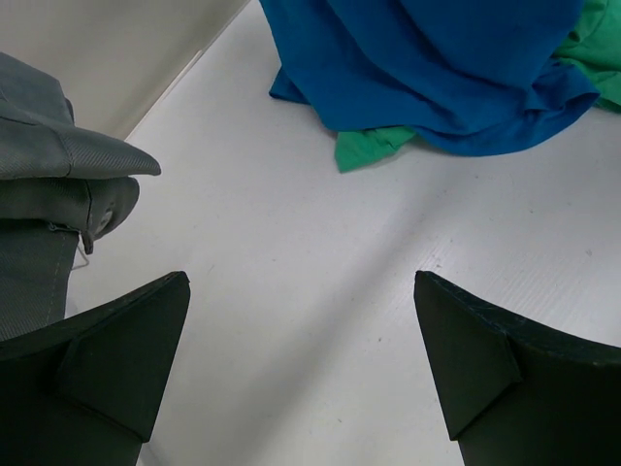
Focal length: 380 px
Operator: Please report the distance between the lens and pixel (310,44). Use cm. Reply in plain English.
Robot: That's 43.5 cm.
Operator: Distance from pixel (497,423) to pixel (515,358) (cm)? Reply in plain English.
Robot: They're about 1.9 cm apart.
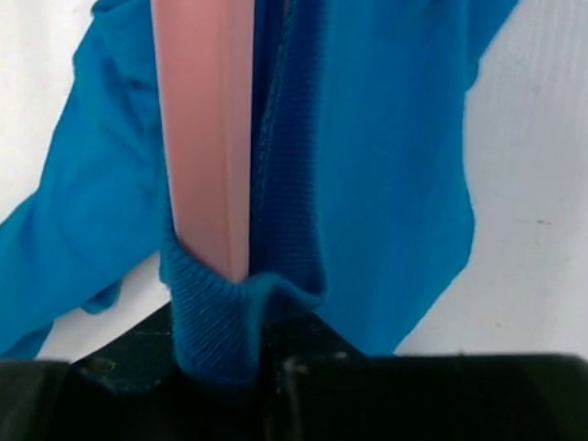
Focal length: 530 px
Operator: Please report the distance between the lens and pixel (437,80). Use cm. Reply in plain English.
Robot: That's 20.2 cm.
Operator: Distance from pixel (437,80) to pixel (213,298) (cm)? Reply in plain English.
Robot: They're about 15.6 cm apart.
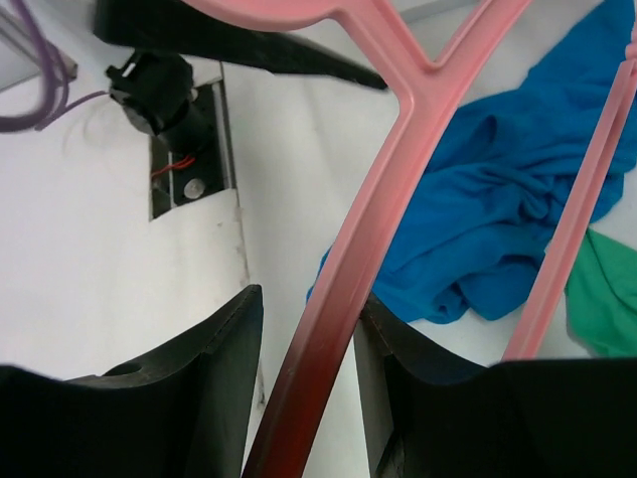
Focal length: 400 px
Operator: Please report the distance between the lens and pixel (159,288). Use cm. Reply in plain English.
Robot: That's 48.0 cm.
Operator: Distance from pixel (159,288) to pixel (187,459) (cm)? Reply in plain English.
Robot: They're about 44.7 cm apart.
